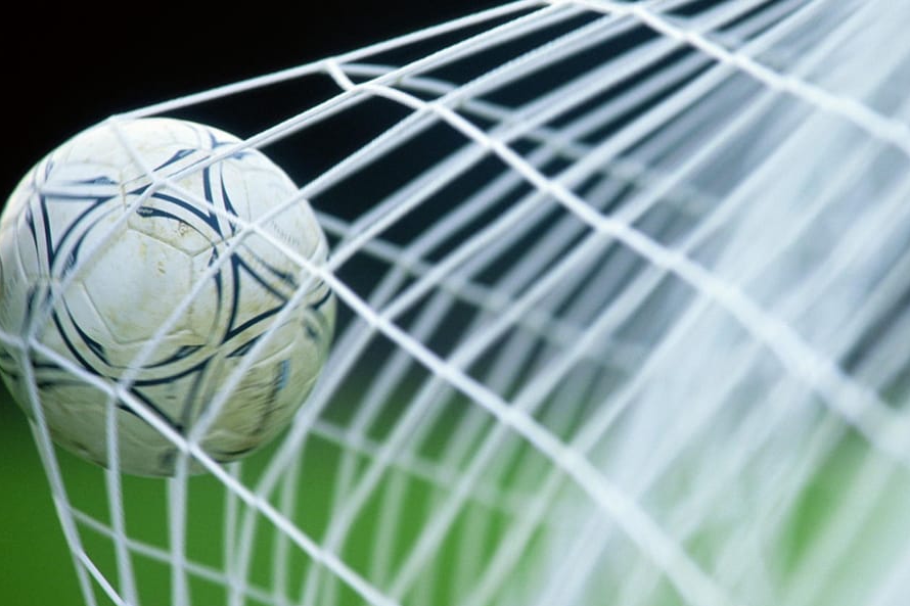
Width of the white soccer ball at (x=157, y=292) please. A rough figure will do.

0.2 m

